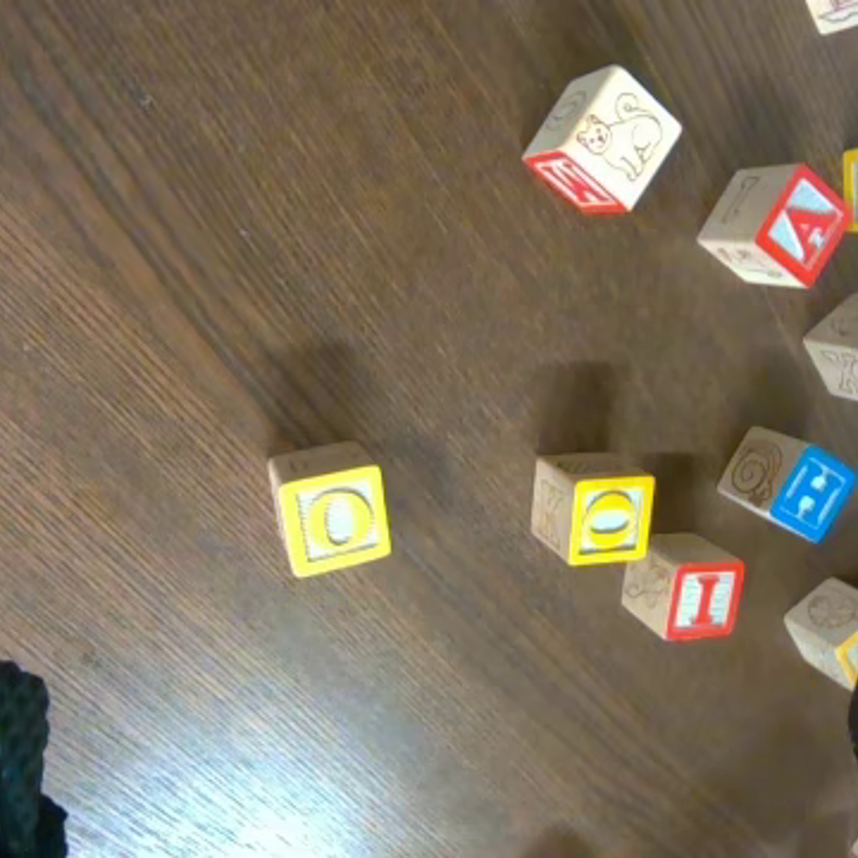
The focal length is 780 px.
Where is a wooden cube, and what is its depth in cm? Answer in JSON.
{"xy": [606, 134], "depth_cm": 22.8}
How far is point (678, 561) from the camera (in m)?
0.278
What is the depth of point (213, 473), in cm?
24.7
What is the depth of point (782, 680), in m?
0.346
